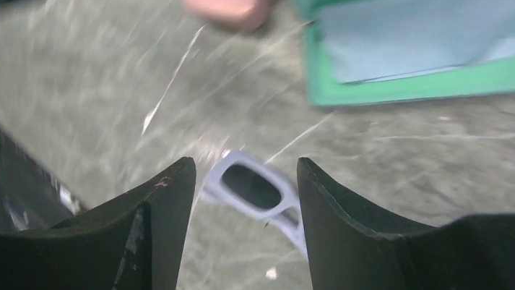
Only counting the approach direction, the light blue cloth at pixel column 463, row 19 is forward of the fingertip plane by 9.9 centimeters.
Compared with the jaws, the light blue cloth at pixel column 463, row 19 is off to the right.
